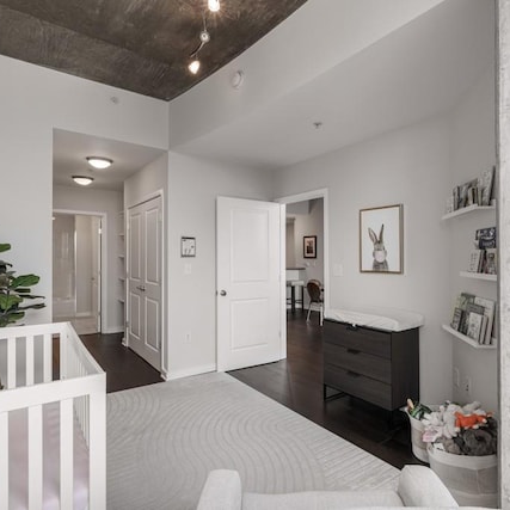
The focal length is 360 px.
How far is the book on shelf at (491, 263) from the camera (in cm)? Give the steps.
Endpoints: (491, 248), (491, 274)
Physical size ≈ 14.6 cm
Size in the image = 274 - 248 = 26 px
Depth = focal length × physical size / size in the image = 360 × 14.6 / 26 = 202.2 cm
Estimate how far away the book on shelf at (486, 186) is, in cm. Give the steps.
Endpoints: (491, 166), (487, 206)
Physical size ≈ 22.2 cm
Size in the image = √((491 - 487)² + (206 - 166)²) = 40 px
Depth = focal length × physical size / size in the image = 360 × 22.2 / 40 = 199.8 cm
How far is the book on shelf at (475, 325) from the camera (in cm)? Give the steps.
Endpoints: (475, 313), (471, 339)
Physical size ≈ 15.5 cm
Size in the image = √((475 - 471)² + (339 - 313)²) = 26 px
Depth = focal length × physical size / size in the image = 360 × 15.5 / 26 = 214.6 cm
